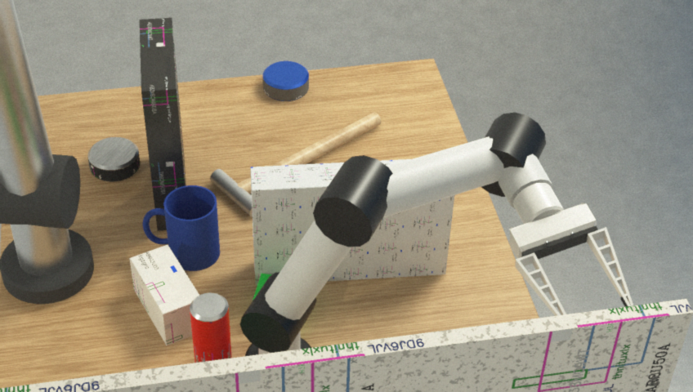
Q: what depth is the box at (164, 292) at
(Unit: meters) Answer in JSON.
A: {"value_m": 1.75}
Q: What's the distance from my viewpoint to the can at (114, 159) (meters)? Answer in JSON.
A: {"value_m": 2.01}
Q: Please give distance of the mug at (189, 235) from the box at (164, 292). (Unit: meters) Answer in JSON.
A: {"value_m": 0.11}
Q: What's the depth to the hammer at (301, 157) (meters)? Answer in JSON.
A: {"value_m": 2.05}
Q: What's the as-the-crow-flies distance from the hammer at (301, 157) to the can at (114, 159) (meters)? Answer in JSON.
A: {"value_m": 0.31}
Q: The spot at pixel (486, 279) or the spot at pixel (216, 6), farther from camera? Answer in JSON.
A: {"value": "spot at pixel (216, 6)"}
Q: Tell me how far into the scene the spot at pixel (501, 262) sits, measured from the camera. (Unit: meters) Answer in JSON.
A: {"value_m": 1.91}
